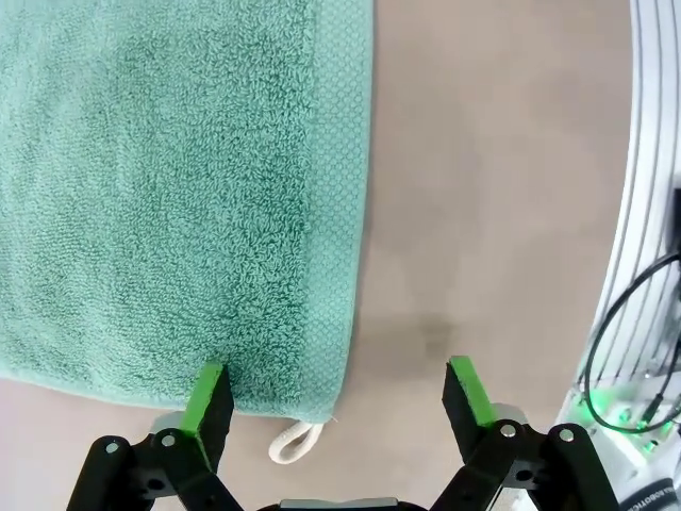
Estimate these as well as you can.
* **nearer of the green towel located at [161, 192] and the spot at [401, 349]:** the green towel located at [161, 192]
* **the spot at [522, 50] distance from lens:** 11.2 cm
* **the table located at [488, 213] z-depth:** 13.2 cm
* **the spot at [83, 192] depth:** 12.2 cm
* **distance camera to the spot at [159, 289]:** 13.6 cm
* **the spot at [342, 124] vs the spot at [65, 358] closest:** the spot at [342, 124]
* **the spot at [413, 451] observed depth:** 17.1 cm
